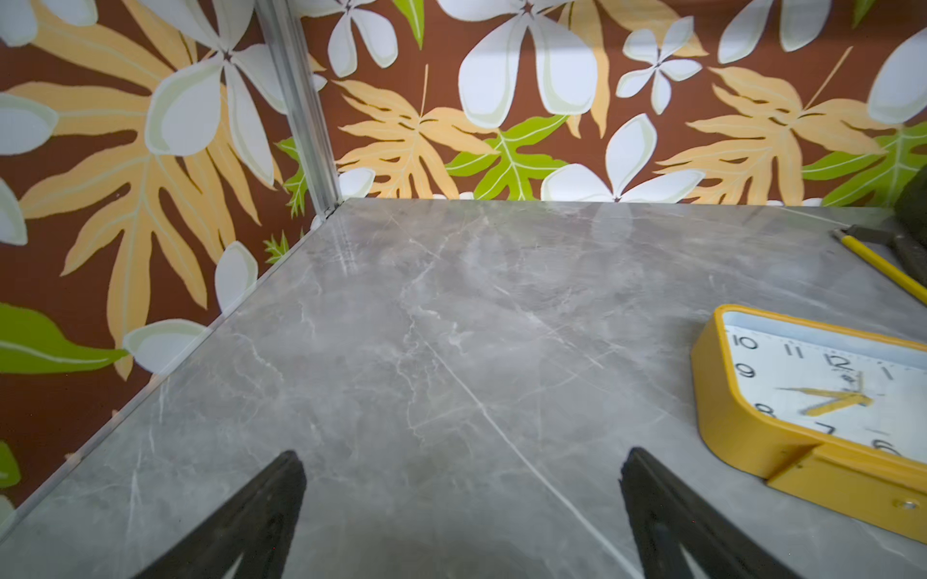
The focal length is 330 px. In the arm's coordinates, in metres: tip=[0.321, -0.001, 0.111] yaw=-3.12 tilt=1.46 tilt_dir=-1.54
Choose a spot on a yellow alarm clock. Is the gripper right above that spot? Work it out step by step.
Yellow alarm clock: pixel (812, 394)
Where the gripper would land: below the image
Offset right in the image ≈ 0.203 m
Offset up in the image ≈ 0.074 m
Image right, in the arm's axes = (cos(yaw), sin(yaw)) = (cos(-3.12), sin(-3.12)) = (-1.000, -0.022)
Image up, in the arm's axes = (-sin(yaw), cos(yaw)) = (0.022, -1.000)
Move = offset right × image right + offset up × image up = 0.203 × (-1.000, -0.022) + 0.074 × (0.022, -1.000) = (-0.201, -0.078) m
Target = tip + move = (0.321, -0.001) + (-0.201, -0.078) = (0.120, -0.079) m
Distance to move = √((-0.201)² + (-0.078)²) = 0.216 m
Lined up (within 0.02 m)? 0.216 ≥ 0.02, so no
